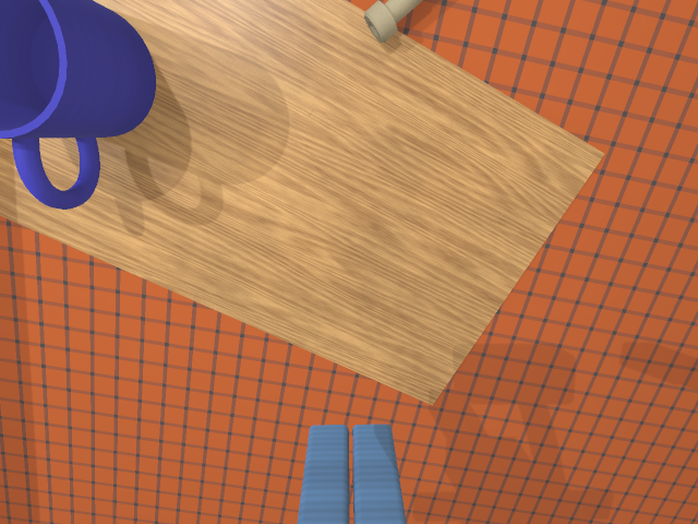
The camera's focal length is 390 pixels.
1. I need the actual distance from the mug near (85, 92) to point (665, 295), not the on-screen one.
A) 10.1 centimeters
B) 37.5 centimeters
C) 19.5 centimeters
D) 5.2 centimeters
B) 37.5 centimeters
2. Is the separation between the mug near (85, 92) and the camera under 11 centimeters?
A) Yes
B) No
B) No
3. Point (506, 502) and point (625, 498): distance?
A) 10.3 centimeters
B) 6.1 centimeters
A) 10.3 centimeters
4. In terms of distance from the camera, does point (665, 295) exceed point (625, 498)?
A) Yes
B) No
B) No
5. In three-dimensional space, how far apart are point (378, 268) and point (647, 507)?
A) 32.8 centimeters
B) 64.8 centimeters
A) 32.8 centimeters
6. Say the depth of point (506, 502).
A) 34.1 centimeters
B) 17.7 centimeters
A) 34.1 centimeters
